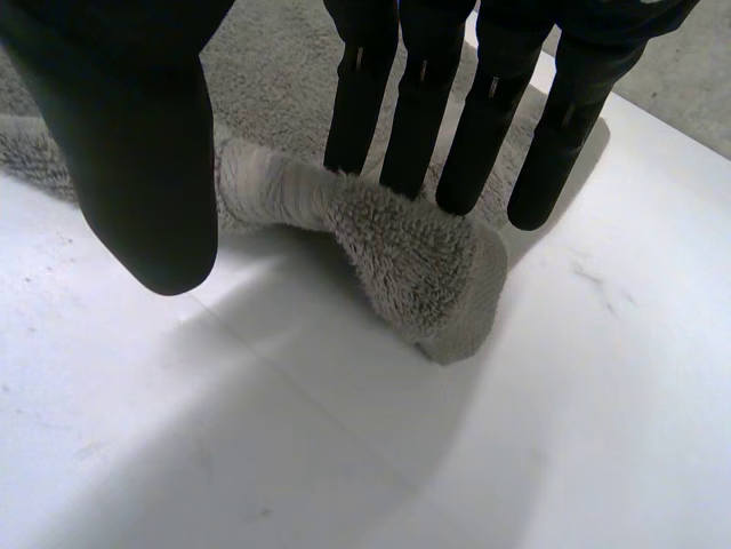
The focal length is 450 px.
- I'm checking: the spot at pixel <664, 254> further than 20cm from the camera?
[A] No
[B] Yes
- B
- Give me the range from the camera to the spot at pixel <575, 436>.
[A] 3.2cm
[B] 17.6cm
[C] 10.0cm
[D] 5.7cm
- B
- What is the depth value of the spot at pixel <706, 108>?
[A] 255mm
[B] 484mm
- B
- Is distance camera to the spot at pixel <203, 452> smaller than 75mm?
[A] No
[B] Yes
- A
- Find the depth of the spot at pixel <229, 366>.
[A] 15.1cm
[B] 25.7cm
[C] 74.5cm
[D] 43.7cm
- A
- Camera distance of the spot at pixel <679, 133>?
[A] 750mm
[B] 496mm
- B
